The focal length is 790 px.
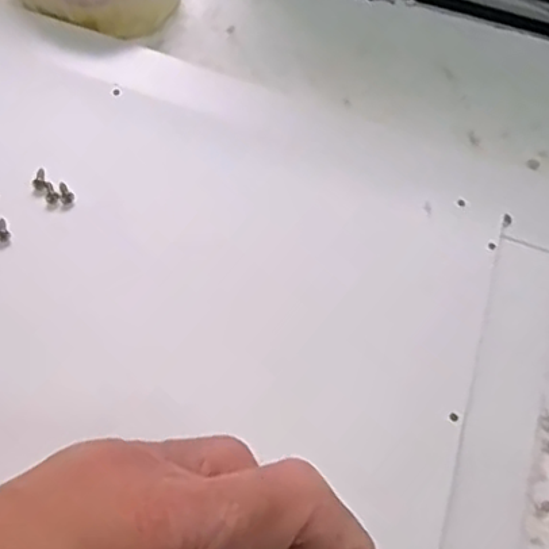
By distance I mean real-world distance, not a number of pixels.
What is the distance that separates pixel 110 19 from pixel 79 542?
0.264m

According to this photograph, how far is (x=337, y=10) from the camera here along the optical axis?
1.414 ft

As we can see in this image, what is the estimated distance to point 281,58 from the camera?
41.0cm

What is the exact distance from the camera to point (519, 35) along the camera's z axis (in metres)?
0.432

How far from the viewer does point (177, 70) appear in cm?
38.8

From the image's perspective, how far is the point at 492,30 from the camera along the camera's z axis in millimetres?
431

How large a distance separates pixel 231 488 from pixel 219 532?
12 millimetres

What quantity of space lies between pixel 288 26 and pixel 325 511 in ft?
0.915

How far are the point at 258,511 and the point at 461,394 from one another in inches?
5.11

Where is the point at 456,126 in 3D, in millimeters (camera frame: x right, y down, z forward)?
(89, -74, 401)

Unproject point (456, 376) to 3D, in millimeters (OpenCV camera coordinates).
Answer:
(70, 39, 324)

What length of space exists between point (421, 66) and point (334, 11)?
57 millimetres

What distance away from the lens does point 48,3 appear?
367 millimetres

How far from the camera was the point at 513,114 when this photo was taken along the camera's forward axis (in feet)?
1.343

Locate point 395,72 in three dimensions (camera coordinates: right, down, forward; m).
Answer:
(0.062, -0.105, 0.414)

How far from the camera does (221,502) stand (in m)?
0.215

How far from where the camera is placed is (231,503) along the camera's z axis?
216 millimetres

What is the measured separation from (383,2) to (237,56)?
9.0cm
